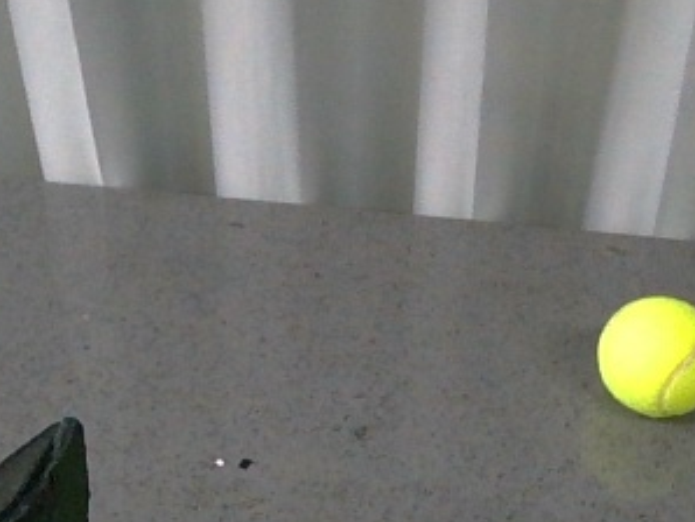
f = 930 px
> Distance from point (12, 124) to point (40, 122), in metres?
Roughly 0.035 metres.
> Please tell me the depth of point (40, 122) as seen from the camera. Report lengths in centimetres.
74.5 centimetres.
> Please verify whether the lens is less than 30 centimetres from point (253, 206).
No
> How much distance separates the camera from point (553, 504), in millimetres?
466 millimetres, roughly.
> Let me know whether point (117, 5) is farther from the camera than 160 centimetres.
No
